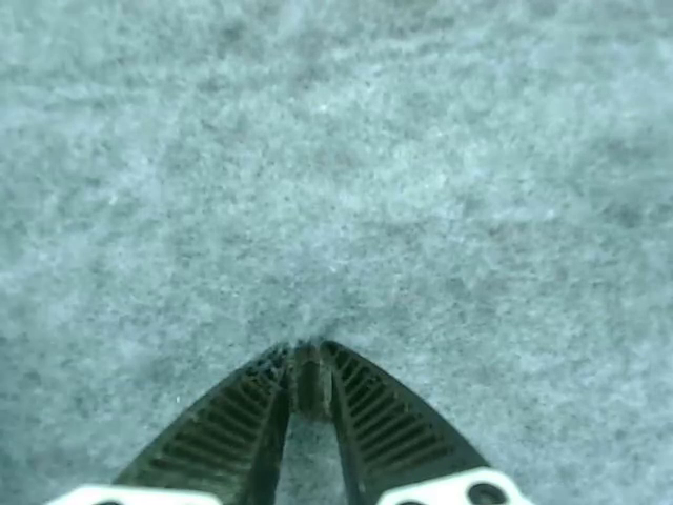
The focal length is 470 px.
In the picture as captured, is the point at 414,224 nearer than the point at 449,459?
No

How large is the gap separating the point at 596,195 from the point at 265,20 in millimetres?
87

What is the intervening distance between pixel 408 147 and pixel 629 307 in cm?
6.5

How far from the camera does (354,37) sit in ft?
0.365

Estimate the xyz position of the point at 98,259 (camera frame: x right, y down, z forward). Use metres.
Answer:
(-0.062, 0.002, 0.119)

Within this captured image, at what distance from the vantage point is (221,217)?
116 millimetres

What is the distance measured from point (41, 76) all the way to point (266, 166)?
0.198ft

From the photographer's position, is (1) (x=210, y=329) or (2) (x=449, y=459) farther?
(1) (x=210, y=329)

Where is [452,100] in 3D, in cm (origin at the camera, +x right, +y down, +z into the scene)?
(2.4, -3.6, 11.1)

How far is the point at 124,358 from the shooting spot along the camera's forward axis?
0.120m

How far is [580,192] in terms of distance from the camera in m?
0.110

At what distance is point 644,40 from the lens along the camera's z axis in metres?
0.107

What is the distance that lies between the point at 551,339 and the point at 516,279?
0.056ft

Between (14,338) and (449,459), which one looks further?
(14,338)

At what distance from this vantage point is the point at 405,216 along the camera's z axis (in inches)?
4.44

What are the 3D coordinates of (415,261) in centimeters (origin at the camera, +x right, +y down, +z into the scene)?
(1.6, 0.2, 11.4)

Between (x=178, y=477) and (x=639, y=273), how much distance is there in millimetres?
107

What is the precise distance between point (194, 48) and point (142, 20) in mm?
14

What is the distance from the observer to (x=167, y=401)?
12.0 centimetres

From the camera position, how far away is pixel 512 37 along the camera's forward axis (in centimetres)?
10.9

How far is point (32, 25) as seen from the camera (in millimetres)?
116
